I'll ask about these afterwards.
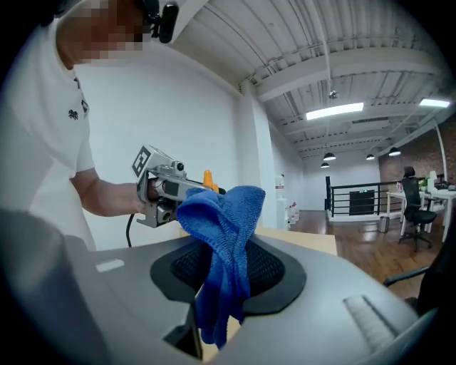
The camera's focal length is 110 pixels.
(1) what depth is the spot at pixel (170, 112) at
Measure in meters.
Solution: About 0.80 m.
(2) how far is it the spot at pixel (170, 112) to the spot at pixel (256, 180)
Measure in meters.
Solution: About 1.18 m.
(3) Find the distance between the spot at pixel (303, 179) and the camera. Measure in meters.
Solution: About 4.69 m.
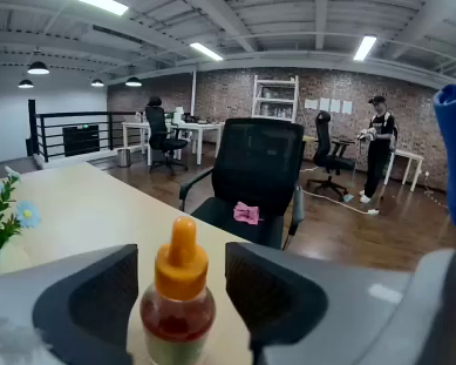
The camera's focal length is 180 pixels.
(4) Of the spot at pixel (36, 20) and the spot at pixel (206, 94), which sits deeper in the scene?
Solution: The spot at pixel (206, 94).
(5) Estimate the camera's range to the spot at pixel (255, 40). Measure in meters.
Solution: About 3.56 m.
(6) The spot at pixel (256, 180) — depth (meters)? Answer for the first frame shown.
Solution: About 1.33 m.
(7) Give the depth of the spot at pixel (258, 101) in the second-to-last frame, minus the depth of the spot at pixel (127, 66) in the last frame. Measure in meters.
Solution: -2.81 m.
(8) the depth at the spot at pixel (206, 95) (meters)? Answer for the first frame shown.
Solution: About 1.09 m.
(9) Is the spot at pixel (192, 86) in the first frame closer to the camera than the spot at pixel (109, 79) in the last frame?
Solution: Yes.
